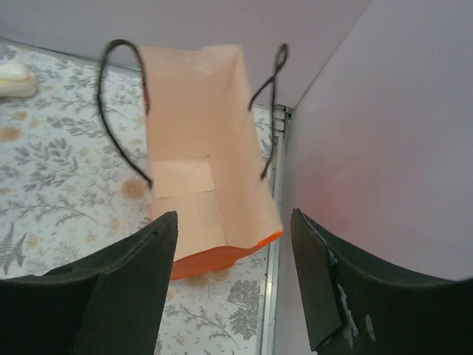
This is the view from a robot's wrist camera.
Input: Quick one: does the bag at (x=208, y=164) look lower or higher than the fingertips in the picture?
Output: higher
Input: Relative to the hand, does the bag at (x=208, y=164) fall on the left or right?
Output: left
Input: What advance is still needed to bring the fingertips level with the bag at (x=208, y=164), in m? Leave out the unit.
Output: 0.296
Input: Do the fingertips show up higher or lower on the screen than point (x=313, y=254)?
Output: higher
